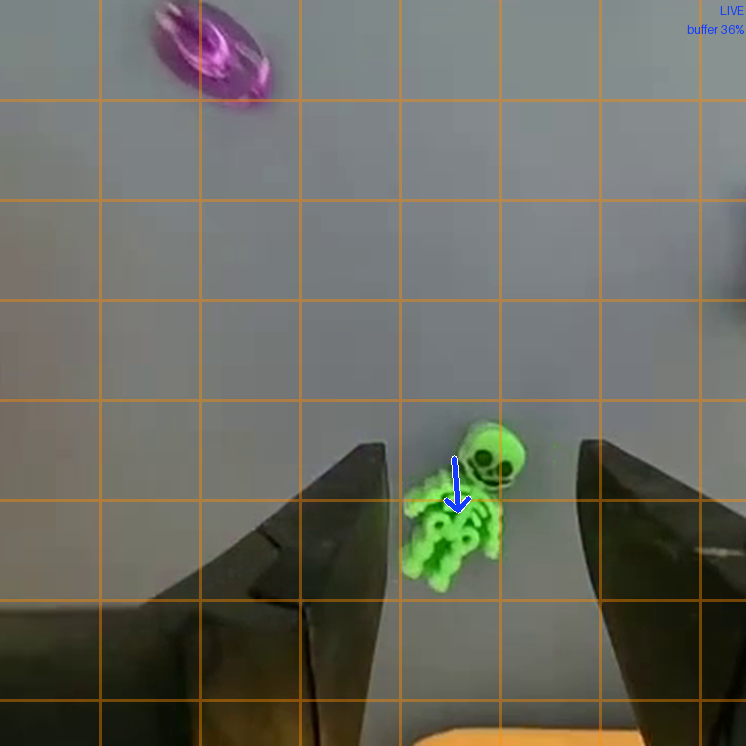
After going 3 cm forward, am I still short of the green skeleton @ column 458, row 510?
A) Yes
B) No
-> B) No
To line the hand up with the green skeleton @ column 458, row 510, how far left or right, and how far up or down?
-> Left: 0.3 cm / down: 1.5 cm.
